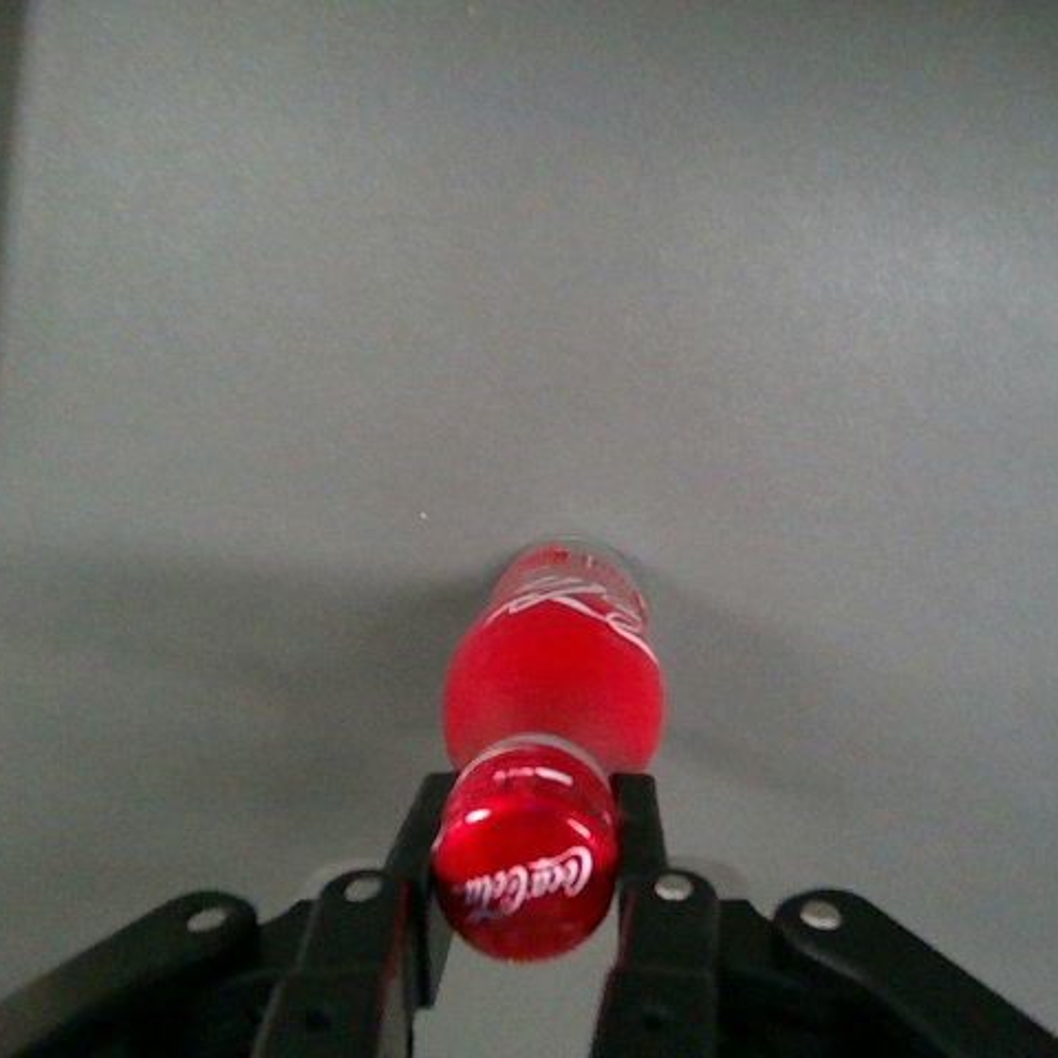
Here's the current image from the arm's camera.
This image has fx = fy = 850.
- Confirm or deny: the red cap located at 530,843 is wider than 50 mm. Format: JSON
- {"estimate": false}
